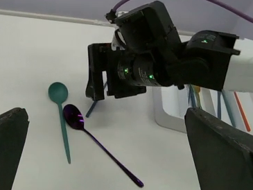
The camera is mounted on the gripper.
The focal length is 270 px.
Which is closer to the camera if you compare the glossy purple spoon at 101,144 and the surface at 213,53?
the surface at 213,53

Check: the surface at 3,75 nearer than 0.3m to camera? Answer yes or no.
no

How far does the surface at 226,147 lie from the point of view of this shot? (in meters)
0.097m

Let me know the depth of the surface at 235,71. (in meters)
0.338m

